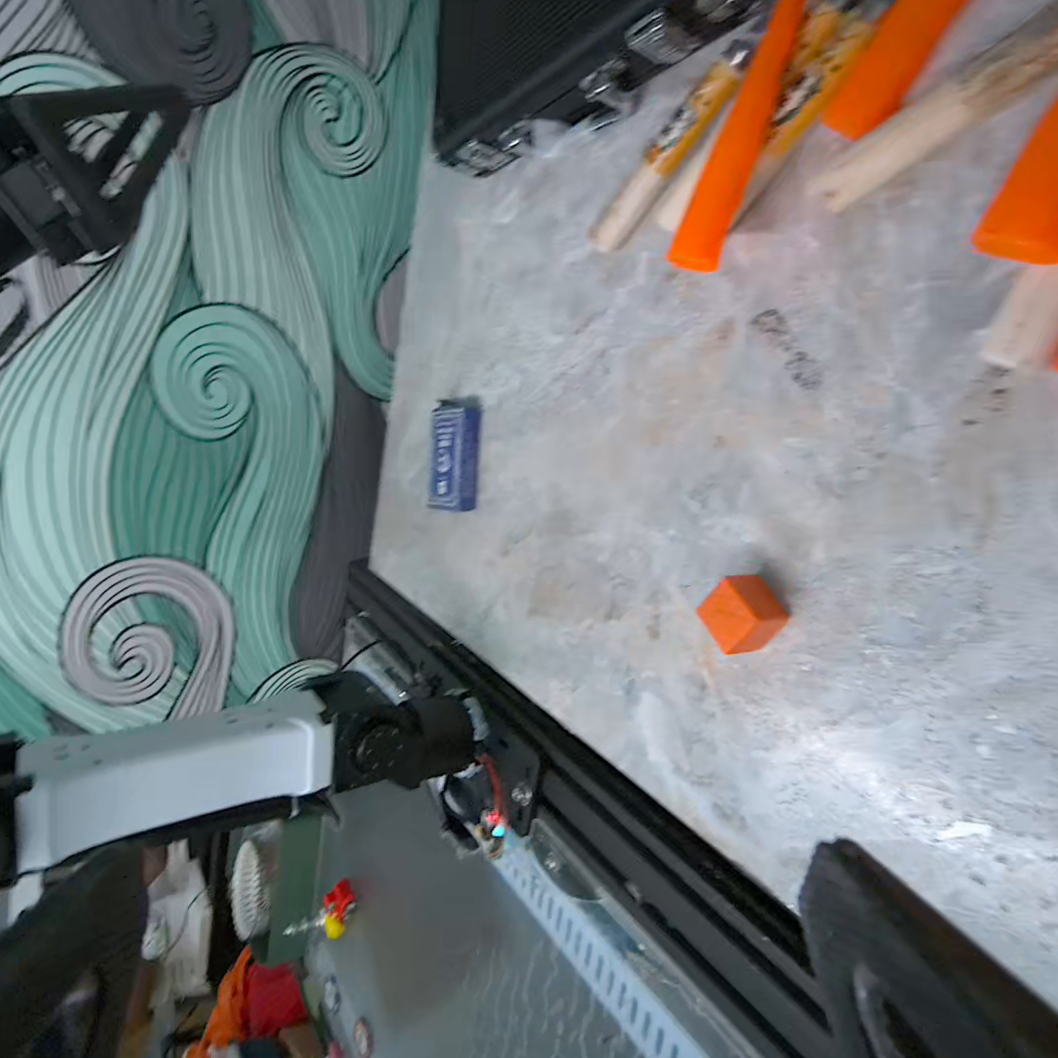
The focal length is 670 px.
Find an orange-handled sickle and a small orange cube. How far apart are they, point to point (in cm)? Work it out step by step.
Orange-handled sickle: pixel (1036, 216), depth ≈ 24.2 cm
Small orange cube: pixel (744, 614), depth ≈ 35.2 cm
Difference in the image plane ≈ 16.3 cm
Depth difference = 35.2 − 24.2 = 11.0 cm
Straight-line distance = √(difference in the image plane² + depth difference²) = √(16.3² + 11.0²) = 19.7 cm
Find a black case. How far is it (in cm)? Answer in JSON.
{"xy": [572, 0], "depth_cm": 43.6}
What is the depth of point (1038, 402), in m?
0.276
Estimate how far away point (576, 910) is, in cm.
48.5
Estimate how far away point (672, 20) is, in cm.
38.7
